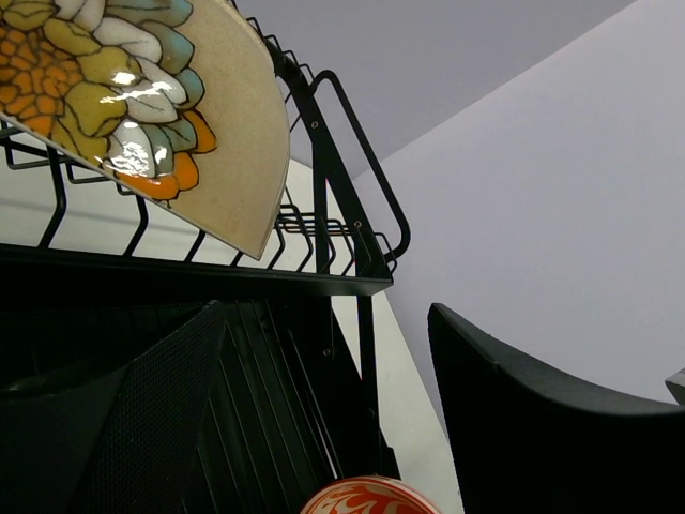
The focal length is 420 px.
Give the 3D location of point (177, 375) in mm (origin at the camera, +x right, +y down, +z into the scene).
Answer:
(-42, 30, 108)

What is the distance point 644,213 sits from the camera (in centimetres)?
60.8

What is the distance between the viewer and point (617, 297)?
617 millimetres

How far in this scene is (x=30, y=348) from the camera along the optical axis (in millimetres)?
205

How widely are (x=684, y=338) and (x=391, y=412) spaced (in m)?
0.424

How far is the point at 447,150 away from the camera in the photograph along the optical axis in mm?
746

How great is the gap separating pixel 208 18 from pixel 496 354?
0.362 feet

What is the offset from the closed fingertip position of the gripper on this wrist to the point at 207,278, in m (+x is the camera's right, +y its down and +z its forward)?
(-0.042, -0.011, 0.001)

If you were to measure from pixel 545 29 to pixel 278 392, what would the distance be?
630 millimetres

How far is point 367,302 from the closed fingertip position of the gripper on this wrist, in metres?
0.167

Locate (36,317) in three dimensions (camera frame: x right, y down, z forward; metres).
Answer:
(-0.157, 0.030, 0.213)

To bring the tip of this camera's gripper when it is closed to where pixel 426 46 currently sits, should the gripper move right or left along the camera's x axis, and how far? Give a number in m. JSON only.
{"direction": "right", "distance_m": 0.118}

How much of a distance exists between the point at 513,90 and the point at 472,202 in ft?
0.655

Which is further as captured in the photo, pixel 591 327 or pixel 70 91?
pixel 591 327

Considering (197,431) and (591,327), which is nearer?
(197,431)

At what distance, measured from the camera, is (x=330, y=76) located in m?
0.334

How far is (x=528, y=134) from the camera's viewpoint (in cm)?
68.8

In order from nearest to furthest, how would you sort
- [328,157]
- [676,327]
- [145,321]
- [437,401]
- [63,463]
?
[63,463], [145,321], [328,157], [676,327], [437,401]

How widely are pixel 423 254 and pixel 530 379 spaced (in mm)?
684

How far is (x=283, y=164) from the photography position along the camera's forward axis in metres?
0.144

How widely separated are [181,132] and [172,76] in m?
0.013

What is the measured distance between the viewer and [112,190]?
332 mm

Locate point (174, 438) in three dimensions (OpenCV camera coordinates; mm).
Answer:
(-43, 46, 107)

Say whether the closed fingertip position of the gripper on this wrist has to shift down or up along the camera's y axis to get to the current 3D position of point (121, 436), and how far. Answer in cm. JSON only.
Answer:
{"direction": "down", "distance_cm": 1.7}

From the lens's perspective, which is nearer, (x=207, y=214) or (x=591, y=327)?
(x=207, y=214)

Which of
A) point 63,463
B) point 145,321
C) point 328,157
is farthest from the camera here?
point 328,157

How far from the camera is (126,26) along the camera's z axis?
0.093 metres
